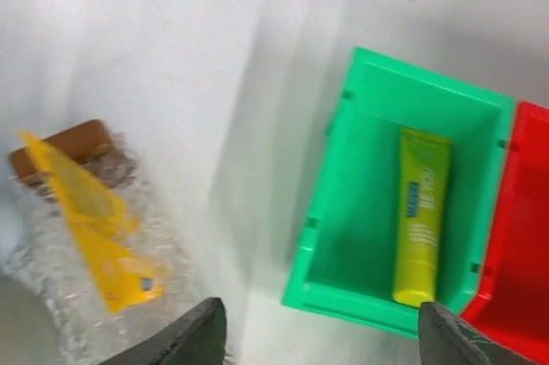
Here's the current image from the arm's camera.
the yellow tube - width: 0.031 m
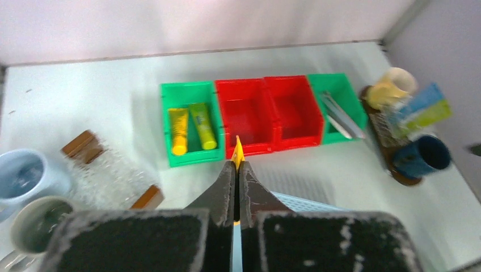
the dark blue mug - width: 0.080 m
